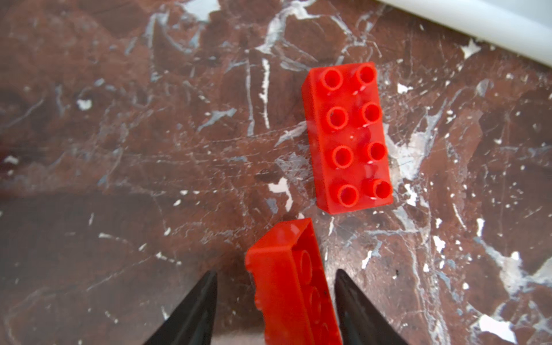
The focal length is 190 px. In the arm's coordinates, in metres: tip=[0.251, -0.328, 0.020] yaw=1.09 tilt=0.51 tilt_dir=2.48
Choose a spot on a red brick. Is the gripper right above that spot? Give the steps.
Red brick: pixel (287, 287)
Spot straight below the gripper: (273, 283)
Error right in the image ≈ 0.003 m
Error up in the image ≈ 0.009 m (as if seen from straight overhead; perspective puts the point's pixel below the landing spot)
Image right, in the arm's axes = (cos(yaw), sin(yaw)) = (cos(1.09), sin(1.09)) = (0.462, 0.887)
Image up, in the arm's axes = (-sin(yaw), cos(yaw)) = (-0.887, 0.462)
Move = error right × image right + error up × image up = 0.003 × (0.462, 0.887) + 0.009 × (-0.887, 0.462) = (-0.007, 0.007) m
Goal = tip + move = (0.251, -0.328) + (-0.007, 0.007) = (0.244, -0.321) m
Length of the move = √((-0.007)² + 0.007²) = 0.010 m
Lined up (within 0.02 m)? 0.010 < 0.02, so yes
